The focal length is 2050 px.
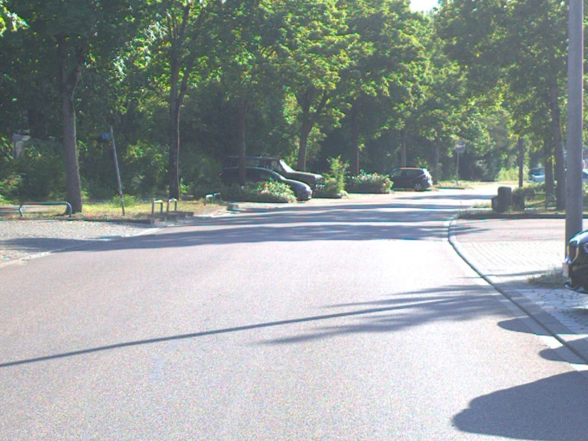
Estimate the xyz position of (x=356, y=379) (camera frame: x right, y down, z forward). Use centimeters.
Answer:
(44, 113, 1461)

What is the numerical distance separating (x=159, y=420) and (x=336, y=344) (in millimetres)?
5069

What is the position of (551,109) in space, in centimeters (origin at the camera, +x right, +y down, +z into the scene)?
(966, -415, 7688)

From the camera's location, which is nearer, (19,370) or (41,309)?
(19,370)

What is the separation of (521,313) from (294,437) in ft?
31.0

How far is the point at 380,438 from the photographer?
37.5 ft

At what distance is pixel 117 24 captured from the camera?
53.8m

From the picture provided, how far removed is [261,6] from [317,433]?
5989 cm

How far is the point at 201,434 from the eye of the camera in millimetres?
11642

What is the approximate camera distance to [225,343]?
17.3 metres

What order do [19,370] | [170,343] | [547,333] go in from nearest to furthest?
[19,370], [170,343], [547,333]

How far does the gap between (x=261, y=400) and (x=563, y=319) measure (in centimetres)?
717

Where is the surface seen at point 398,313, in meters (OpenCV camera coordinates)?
(1.05, 0.93, 20.49)

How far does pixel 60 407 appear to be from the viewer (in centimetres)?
1286

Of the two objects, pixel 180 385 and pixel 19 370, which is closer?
pixel 180 385

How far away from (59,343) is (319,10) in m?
55.9

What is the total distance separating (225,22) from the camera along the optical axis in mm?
70091

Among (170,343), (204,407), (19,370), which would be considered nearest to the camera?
(204,407)

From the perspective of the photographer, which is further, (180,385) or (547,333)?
(547,333)

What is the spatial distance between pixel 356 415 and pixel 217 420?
0.92m

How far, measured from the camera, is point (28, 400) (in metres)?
13.3

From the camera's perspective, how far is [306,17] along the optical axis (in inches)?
2782

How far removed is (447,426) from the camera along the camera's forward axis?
12.0m
